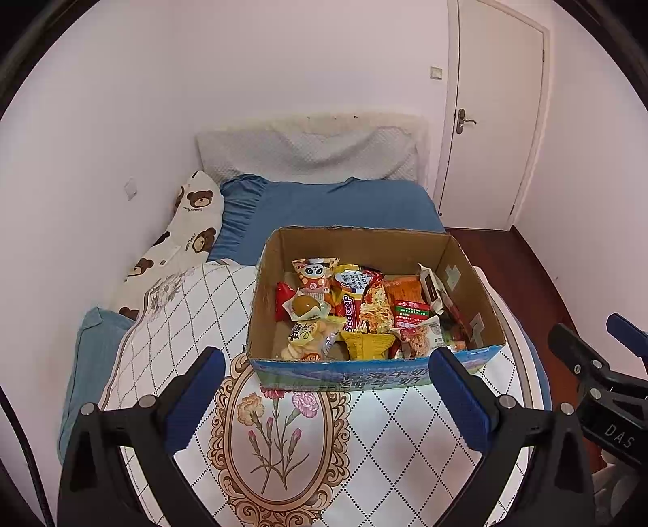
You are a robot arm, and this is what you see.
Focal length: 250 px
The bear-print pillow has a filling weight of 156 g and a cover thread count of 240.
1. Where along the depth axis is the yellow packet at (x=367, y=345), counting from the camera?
32.8 centimeters
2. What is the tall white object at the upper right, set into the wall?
A door
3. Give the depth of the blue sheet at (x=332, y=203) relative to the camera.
133.1 centimeters
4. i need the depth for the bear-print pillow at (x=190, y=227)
113.4 centimeters
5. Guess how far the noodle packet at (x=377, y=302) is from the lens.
39.7 centimeters
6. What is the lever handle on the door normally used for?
Opening and closing the door
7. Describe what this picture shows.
An open box of assorted packaged snacks sits on a quilted floral cover in a white-walled bedroom, with dark robot grippers reaching in from the lower edges.
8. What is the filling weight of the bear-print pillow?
The filling weight of the bear-print pillow is 156 g.
